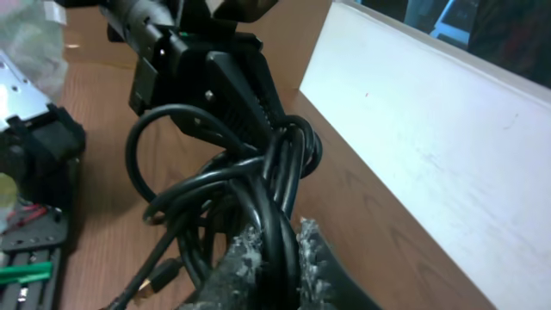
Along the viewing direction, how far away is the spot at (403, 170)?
0.75 metres
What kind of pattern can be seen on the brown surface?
It has a wood-grain pattern.
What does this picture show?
A close-up view of a bundle of black cables held near a gripper, with black mechanical parts behind it, a brown wood-look surface and a white panel or wall to the right.
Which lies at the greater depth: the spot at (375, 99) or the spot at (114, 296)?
the spot at (375, 99)
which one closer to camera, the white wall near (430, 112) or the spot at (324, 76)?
the white wall near (430, 112)
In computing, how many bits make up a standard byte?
Eight bits
